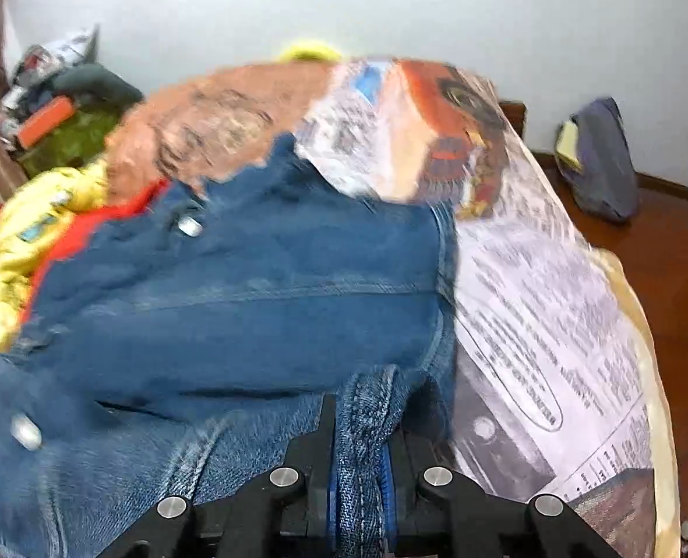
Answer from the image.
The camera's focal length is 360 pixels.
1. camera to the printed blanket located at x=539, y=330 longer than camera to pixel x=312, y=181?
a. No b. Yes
a
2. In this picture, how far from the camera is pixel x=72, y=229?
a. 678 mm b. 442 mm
b
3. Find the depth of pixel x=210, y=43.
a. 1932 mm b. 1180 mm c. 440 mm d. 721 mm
b
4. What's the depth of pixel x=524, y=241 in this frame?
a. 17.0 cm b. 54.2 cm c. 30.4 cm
c
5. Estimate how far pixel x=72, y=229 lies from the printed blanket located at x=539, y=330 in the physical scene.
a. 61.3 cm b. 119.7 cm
a
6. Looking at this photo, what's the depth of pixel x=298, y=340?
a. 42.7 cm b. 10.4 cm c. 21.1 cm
c
